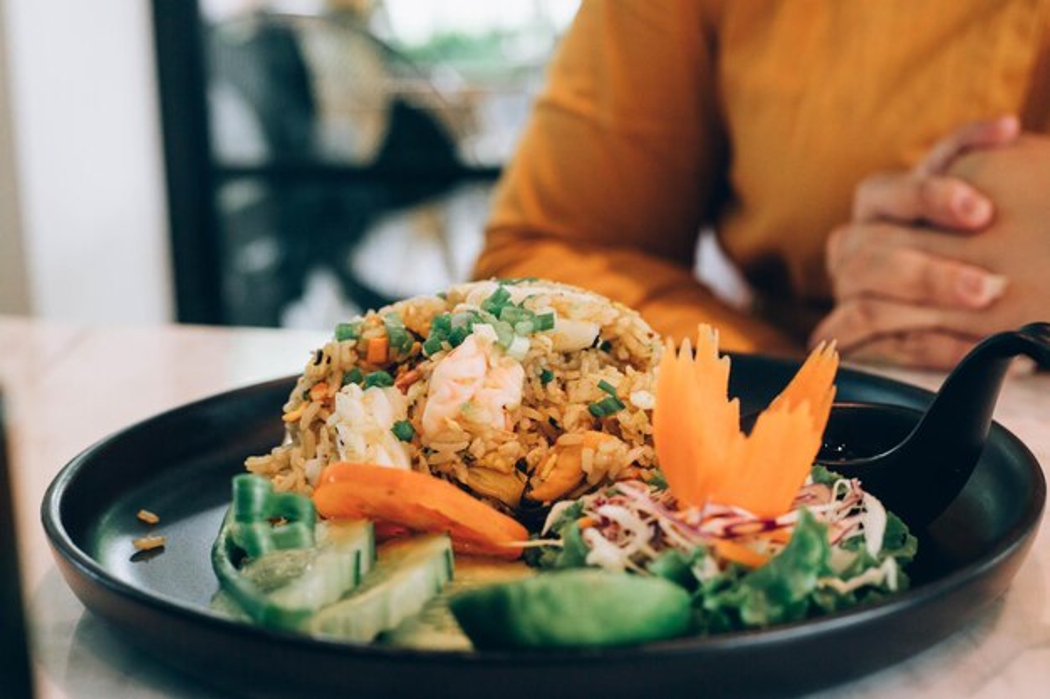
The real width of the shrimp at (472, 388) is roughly 3 centimetres.
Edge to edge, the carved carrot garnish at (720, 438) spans 4 centimetres.
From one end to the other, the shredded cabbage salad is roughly 9 centimetres.
